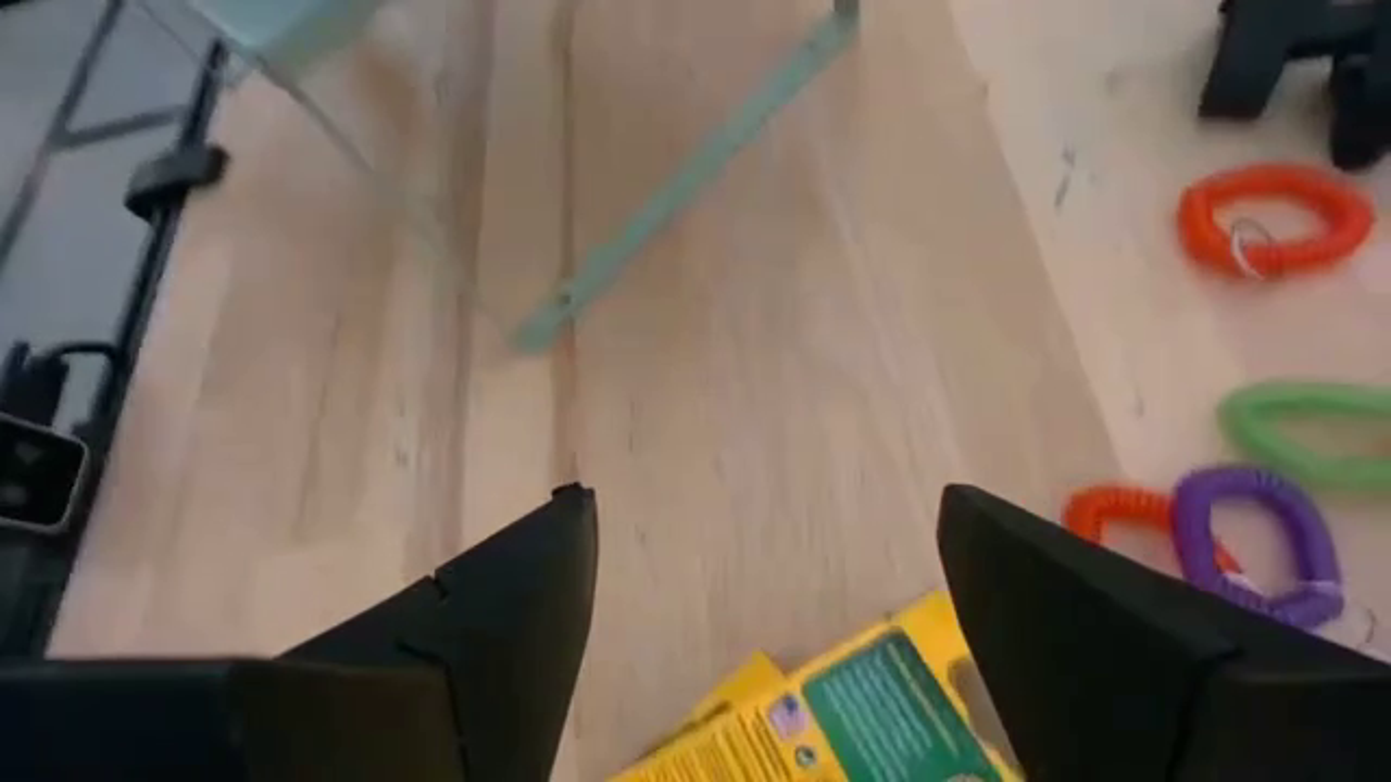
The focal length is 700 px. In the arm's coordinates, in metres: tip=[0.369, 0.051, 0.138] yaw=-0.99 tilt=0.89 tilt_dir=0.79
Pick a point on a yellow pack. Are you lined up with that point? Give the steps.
Yellow pack: at (853, 720)
Spot straight below the gripper: (838, 650)
Offset right in the picture ~ 0.005 m
Offset up in the picture ~ -0.022 m
Picture right, in the arm's axes = (cos(yaw), sin(yaw)) = (cos(-0.99), sin(-0.99)) = (0.549, -0.836)
Picture up, in the arm's axes = (-sin(yaw), cos(yaw)) = (0.836, 0.549)
Move = offset right * picture right + offset up * picture up = 0.005 * (0.549, -0.836) + (-0.022) * (0.836, 0.549) = (-0.016, -0.016) m
Target = tip + move = (0.369, 0.051) + (-0.016, -0.016) = (0.353, 0.035) m
Distance to move = sqrt((-0.016)**2 + (-0.016)**2) = 0.023 m
Lined up (within 0.02 m)? 0.023 >= 0.02, so no
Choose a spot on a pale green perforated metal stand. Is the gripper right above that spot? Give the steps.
Pale green perforated metal stand: at (611, 257)
Spot straight below the gripper: (838, 650)
Offset right in the picture ~ -0.080 m
Offset up in the picture ~ 0.164 m
Picture right, in the arm's axes = (cos(yaw), sin(yaw)) = (cos(-0.99), sin(-0.99)) = (0.549, -0.836)
Picture up, in the arm's axes = (-sin(yaw), cos(yaw)) = (0.836, 0.549)
Move = offset right * picture right + offset up * picture up = -0.080 * (0.549, -0.836) + 0.164 * (0.836, 0.549) = (0.093, 0.157) m
Target = tip + move = (0.369, 0.051) + (0.093, 0.157) = (0.462, 0.208) m
Distance to move = sqrt(0.093**2 + 0.157**2) = 0.182 m
Lined up (within 0.02 m)? 0.182 >= 0.02, so no
